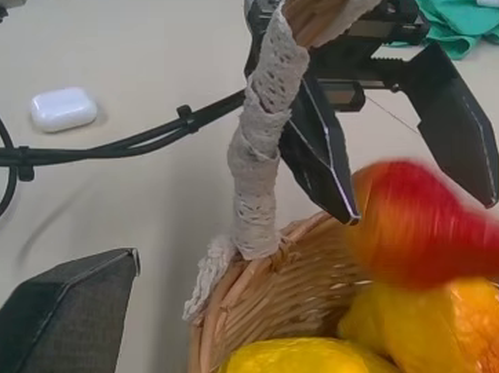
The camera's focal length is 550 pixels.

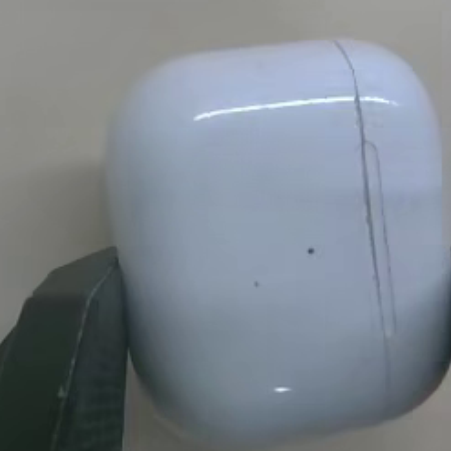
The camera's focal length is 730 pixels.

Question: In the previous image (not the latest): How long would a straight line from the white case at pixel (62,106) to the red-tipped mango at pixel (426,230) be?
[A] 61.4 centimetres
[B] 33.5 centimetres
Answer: [B]

